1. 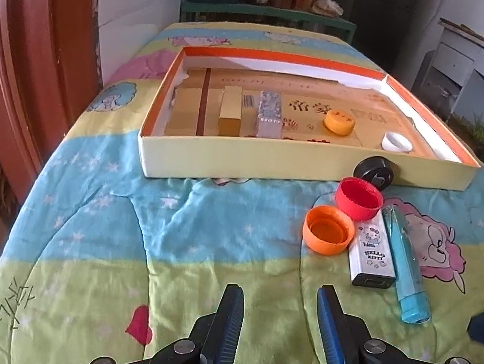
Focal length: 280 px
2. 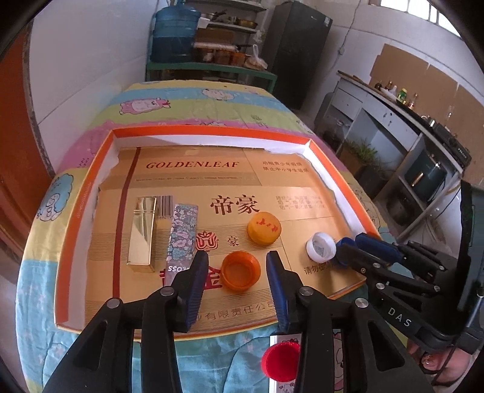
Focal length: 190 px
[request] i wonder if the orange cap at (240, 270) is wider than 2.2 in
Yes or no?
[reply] No
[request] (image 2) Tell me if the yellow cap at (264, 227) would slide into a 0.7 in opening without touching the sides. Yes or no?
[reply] No
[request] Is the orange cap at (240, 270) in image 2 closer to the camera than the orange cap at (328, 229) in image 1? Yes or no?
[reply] Yes
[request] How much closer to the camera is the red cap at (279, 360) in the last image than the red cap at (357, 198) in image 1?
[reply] 3.6 in
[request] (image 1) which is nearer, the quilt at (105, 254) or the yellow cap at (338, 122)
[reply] The quilt
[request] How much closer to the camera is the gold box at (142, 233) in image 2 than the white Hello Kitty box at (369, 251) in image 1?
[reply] 1.2 in
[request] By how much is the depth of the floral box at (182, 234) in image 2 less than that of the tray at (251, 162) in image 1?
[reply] 2.0 in
